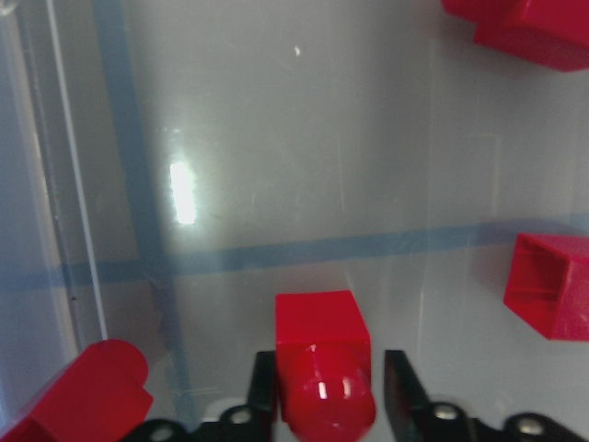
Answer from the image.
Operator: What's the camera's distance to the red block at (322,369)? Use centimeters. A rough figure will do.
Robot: 12 cm
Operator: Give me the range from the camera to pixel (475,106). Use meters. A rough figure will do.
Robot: 0.16 m
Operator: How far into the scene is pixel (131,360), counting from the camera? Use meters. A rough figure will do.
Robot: 0.16 m
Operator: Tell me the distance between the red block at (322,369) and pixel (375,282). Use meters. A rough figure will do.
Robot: 0.06 m
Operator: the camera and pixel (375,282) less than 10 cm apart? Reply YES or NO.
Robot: NO
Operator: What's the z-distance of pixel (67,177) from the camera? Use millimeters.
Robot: 162 mm
